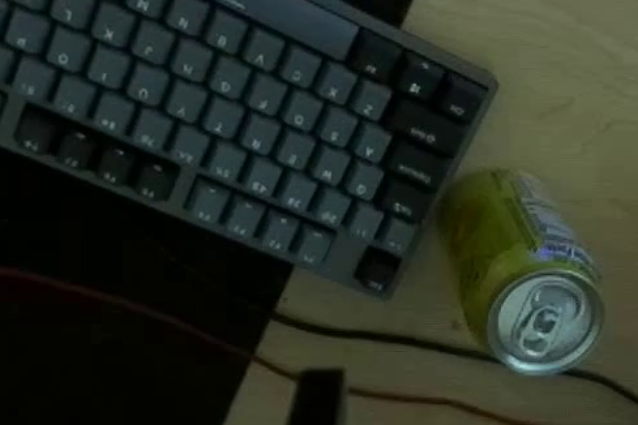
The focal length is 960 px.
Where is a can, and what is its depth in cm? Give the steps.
Location: (525, 270)
Edges: (458, 291), (584, 249)
Apparent size = √((584 - 458)² + (291 - 249)²) = 133 px
Physical size ≈ 6.5 cm
Distance = focal length × physical size / apparent size = 960 × 6.5 / 133 = 46.9 cm
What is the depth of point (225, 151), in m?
0.48
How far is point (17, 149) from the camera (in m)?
0.47
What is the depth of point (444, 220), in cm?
52.8
